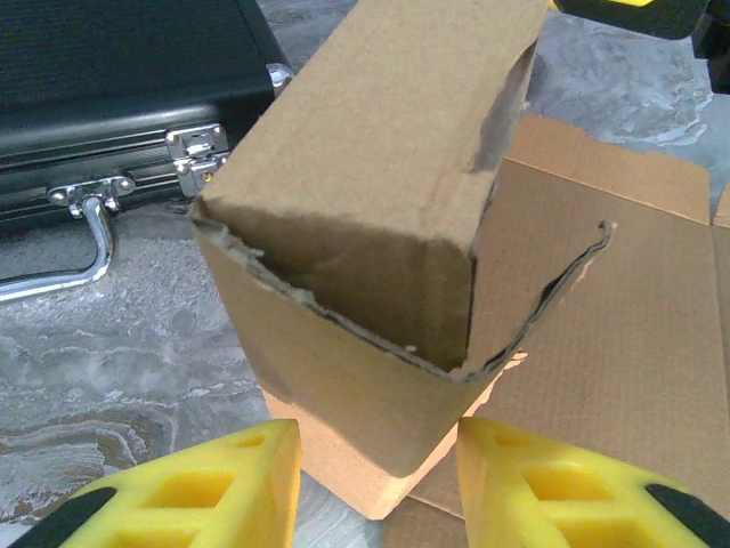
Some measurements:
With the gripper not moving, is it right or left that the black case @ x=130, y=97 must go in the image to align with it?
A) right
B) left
A)
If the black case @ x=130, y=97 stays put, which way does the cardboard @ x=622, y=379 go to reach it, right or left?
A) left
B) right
A)
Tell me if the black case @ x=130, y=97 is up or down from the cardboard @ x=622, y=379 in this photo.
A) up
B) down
A)
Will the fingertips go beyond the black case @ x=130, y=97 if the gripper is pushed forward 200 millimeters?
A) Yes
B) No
A)
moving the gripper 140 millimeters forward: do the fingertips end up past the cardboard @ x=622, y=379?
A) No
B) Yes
B)
